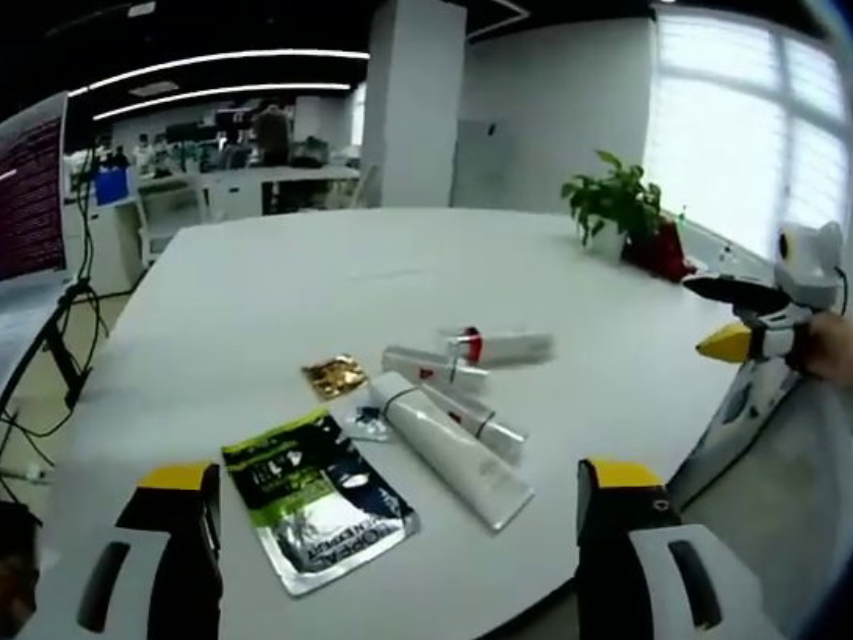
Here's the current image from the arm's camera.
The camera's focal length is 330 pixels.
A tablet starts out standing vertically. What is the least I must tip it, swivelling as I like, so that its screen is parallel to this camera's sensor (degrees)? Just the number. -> 30
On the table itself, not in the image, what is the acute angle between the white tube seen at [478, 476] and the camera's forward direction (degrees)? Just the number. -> 50
